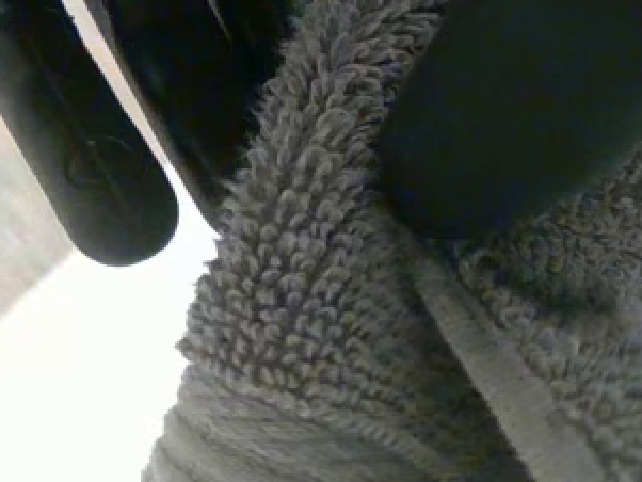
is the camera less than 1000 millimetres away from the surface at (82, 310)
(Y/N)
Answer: Y
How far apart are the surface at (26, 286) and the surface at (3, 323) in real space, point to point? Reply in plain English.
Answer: Straight-line distance, the surface at (26, 286) to the surface at (3, 323): 36 millimetres.
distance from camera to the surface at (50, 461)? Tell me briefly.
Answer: The surface at (50, 461) sits 526 millimetres from the camera.
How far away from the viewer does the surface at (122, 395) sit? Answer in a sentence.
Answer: Judging by eye, the surface at (122, 395) is 534 millimetres from the camera.
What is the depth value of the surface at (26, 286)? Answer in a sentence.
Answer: In this image, the depth of the surface at (26, 286) is roughly 720 millimetres.
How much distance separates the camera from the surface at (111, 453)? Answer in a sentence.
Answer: Judging by eye, the surface at (111, 453) is 496 millimetres from the camera.
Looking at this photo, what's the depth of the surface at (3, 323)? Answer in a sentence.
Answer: The distance from the camera to the surface at (3, 323) is 712 millimetres.
